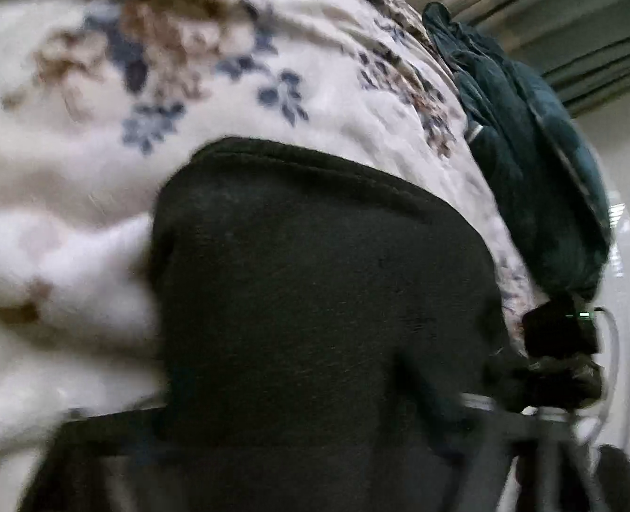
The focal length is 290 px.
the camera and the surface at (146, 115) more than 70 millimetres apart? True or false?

true

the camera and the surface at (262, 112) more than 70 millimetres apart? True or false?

true

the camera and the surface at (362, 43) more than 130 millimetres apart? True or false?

true

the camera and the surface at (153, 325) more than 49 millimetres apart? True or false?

true

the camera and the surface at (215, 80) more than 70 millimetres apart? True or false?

true

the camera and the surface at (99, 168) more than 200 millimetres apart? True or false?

false

